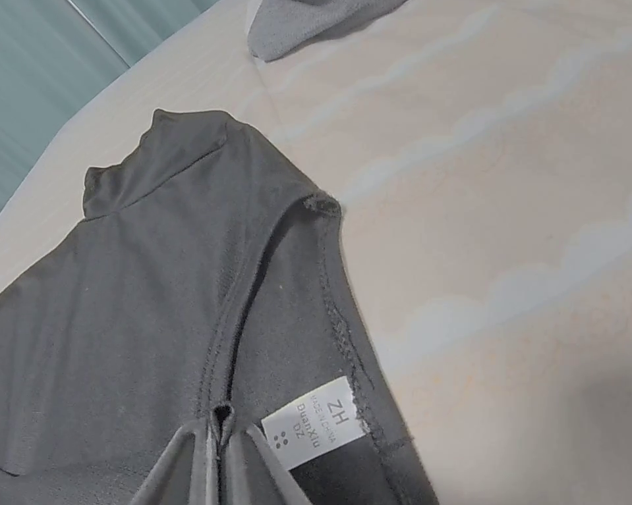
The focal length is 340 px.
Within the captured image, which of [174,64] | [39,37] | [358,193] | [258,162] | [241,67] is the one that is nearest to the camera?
[358,193]

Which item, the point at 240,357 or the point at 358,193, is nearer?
the point at 240,357

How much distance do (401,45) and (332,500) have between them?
0.251 meters

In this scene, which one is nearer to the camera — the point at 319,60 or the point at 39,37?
the point at 319,60

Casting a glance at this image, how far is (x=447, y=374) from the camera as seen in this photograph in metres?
0.100

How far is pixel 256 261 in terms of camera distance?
138 millimetres

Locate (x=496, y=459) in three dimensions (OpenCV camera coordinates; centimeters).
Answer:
(5.0, 5.2, 8.1)

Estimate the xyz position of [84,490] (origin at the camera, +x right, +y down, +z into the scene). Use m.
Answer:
(-0.086, 0.099, 0.099)

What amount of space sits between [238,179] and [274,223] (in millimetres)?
64

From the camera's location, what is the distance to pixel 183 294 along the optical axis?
15.2 cm

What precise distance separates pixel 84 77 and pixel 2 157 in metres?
0.909

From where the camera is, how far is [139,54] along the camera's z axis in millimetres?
1282

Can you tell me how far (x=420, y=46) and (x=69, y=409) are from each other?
0.298 m

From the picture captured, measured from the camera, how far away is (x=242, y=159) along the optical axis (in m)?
0.201

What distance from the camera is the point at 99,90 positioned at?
1359mm

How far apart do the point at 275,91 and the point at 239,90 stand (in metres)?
0.058

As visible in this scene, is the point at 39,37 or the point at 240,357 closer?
the point at 240,357

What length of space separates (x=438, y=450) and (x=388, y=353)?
1.29 inches

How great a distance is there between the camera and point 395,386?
10.3 cm

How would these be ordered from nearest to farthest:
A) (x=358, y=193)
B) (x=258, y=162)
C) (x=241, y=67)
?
(x=358, y=193) → (x=258, y=162) → (x=241, y=67)

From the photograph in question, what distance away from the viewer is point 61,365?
0.157m

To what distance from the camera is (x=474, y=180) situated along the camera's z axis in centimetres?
13.5

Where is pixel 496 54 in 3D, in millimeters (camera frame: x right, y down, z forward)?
(105, -105, 171)
